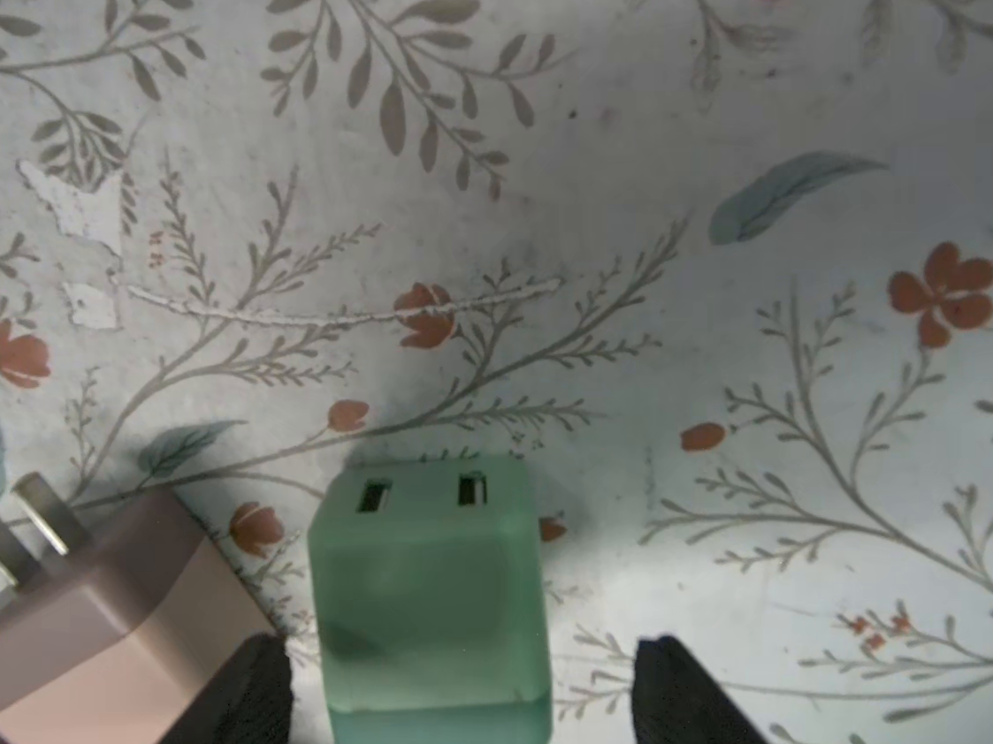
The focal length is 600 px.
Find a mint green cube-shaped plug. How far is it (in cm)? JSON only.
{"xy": [430, 605], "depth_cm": 10.0}
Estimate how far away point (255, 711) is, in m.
0.076
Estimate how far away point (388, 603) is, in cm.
10.0
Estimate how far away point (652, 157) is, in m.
0.110
